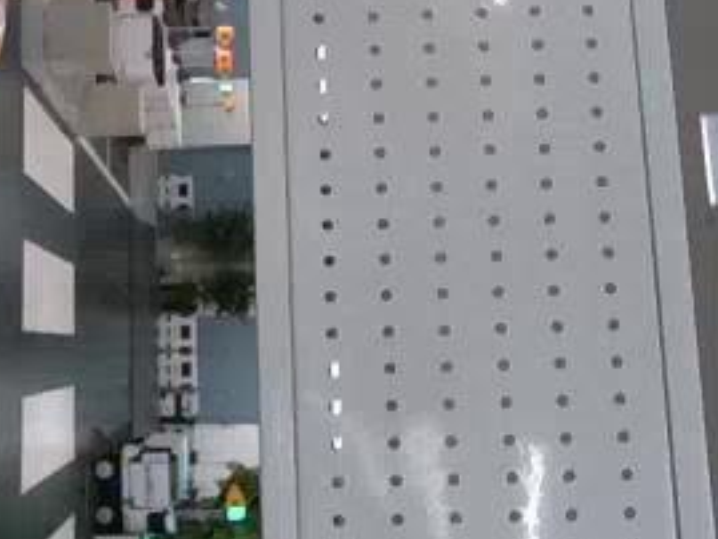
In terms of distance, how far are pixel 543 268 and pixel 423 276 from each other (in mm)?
53

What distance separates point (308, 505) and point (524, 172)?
0.578 feet

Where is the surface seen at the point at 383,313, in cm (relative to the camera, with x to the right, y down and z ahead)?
(0.9, 1.9, 47.8)

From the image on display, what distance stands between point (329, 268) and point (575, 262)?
10.9 cm

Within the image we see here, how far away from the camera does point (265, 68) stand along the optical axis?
1.566 feet

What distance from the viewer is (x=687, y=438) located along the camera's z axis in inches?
19.61

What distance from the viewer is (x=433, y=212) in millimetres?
483

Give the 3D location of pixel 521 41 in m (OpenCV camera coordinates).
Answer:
(0.074, -0.106, 0.493)

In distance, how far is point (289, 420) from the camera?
18.54 inches

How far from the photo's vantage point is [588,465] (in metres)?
0.488

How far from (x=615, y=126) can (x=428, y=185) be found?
0.297 ft

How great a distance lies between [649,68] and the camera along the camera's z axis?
1.651ft

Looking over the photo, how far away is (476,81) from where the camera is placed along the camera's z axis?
1.604 feet

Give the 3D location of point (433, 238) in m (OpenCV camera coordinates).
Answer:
(0.032, -0.015, 0.483)

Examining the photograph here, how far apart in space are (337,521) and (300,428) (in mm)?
43

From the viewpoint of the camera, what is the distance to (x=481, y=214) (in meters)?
0.486

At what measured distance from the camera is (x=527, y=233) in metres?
0.489

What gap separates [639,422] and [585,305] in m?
0.055
